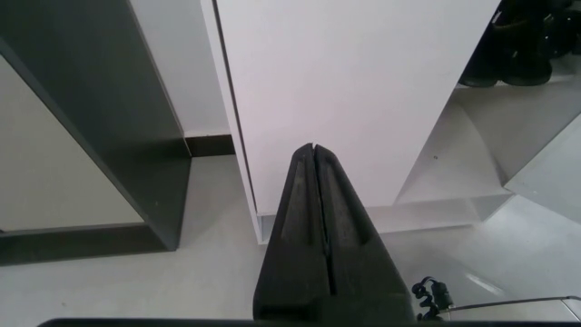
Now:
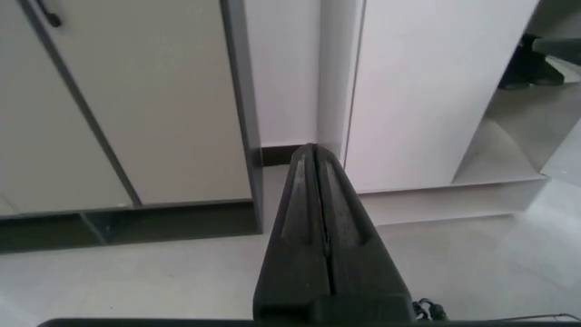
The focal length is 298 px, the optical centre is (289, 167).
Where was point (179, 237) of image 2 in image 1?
[75, 255]
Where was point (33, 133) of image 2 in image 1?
out of view
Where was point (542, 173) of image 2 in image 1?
[507, 187]
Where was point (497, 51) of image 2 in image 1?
[448, 55]
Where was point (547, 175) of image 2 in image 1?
[512, 191]
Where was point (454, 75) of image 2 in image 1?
[384, 88]
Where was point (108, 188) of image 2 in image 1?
out of view
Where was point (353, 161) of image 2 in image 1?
[263, 184]
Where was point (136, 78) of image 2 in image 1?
out of view
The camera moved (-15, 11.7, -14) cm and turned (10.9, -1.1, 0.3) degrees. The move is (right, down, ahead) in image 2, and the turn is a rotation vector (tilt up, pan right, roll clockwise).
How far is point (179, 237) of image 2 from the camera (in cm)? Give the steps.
Match in image 1: (75, 255)
Lens distortion: small
With the camera's turn undone = (75, 255) rotated by (-10.9, 1.1, -0.3) degrees = (68, 321)
Parallax in x = 68 - 179 = -111 px
Pixels from centre = 68 - 289 = -221 px
Depth = (focal length * move right - pixels from centre * move ahead) / parallax = (298 * (-15) - (-221) * (-14)) / (-111) = (-4470 - 3094) / (-111) = -7564 / (-111) = 68.1 cm
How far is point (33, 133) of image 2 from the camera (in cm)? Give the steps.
Match in image 1: out of view, so can't triangulate
Depth by eye: about 45.7 cm
